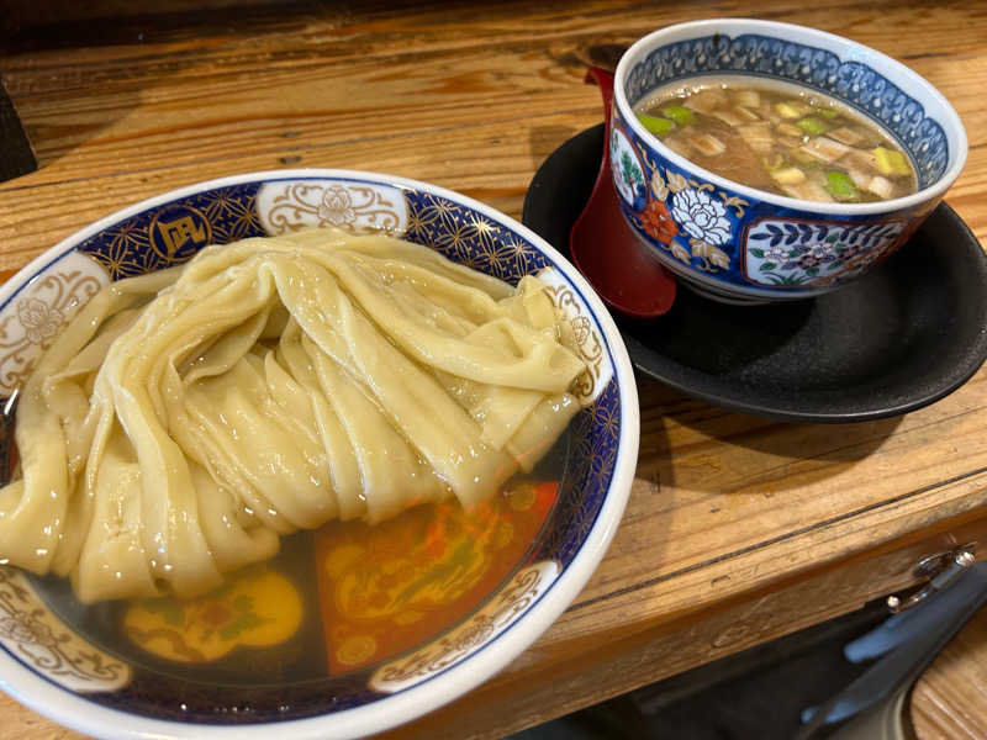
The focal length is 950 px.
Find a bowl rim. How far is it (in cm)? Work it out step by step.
Position in the image: (833, 47)
Opposite edges: (621, 59), (964, 160)
Apparent span = √((964 − 621)² + (160 − 59)²) = 358 px
Actual span ≈ 14.5 cm
Distance from the camera = focal length × actual span ÷ apparent span = 950 × 14.5 ÷ 358 = 38.5 cm
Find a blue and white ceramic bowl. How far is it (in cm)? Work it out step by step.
Position in the image: (761, 221)
Opposite edges: (613, 167), (964, 157)
Apparent span = √((964 − 613)² + (167 − 157)²) = 351 px
Actual span ≈ 13.5 cm
Distance from the camera = focal length × actual span ÷ apparent span = 950 × 13.5 ÷ 351 = 36.5 cm
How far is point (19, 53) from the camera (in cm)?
54.0
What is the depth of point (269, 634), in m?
0.318
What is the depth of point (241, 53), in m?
0.560
